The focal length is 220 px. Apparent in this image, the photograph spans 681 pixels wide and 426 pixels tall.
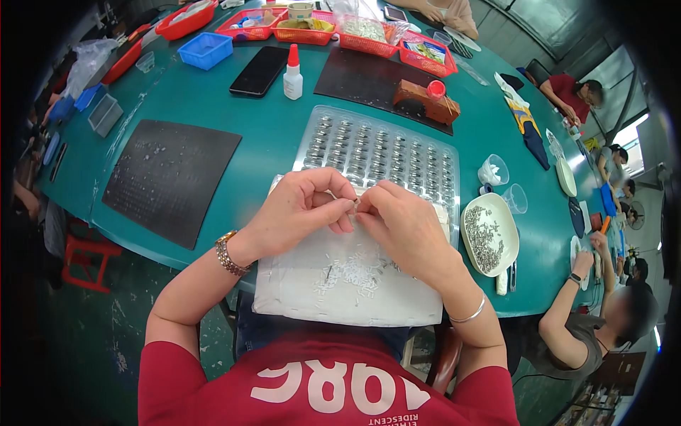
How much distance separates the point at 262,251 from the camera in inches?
8.38

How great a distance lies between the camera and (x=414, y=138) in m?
0.341

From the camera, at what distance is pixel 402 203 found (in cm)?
21.2

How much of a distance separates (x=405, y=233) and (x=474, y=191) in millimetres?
289

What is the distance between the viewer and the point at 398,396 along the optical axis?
0.640ft

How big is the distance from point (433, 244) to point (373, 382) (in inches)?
7.16

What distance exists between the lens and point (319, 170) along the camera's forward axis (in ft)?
0.712

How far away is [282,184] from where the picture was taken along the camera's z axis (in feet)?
0.682

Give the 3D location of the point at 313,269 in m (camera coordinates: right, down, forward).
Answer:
(-0.039, 0.049, 0.261)

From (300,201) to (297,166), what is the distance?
101mm

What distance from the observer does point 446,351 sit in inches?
13.92

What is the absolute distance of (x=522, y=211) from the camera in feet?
1.177

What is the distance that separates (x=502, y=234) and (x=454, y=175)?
16.8 centimetres

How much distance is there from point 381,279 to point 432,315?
9.5cm

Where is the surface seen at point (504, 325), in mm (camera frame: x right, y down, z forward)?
(566, 341, 562)

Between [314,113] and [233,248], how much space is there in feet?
0.809

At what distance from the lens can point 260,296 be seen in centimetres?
24.7

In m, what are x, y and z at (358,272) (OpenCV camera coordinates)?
(0.016, 0.052, 0.266)
